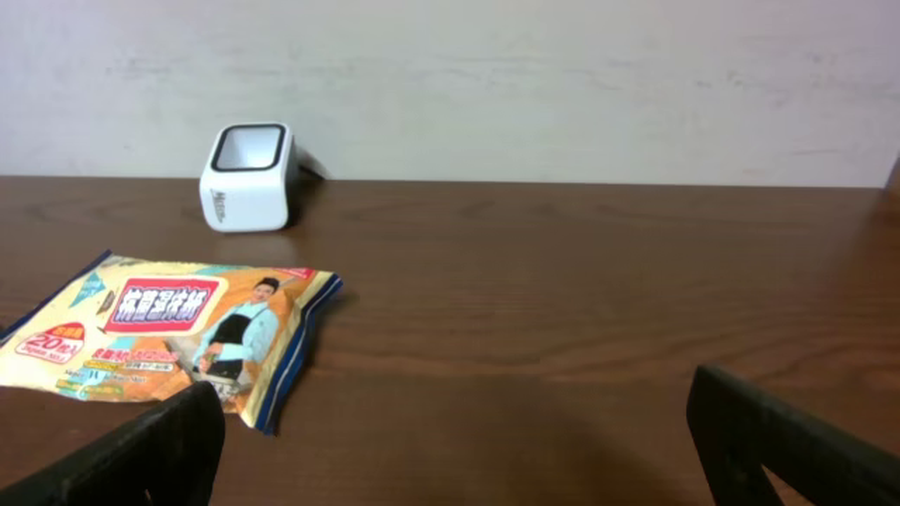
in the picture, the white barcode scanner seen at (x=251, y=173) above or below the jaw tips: above
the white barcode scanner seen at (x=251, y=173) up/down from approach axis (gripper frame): 50 mm down
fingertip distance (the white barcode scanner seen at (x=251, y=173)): 439 mm
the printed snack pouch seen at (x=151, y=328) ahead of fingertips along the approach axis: 184 mm
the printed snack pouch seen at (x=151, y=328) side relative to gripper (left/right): left
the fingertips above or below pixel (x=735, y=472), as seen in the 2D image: above
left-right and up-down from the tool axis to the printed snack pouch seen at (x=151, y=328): 201 mm left, 104 mm down
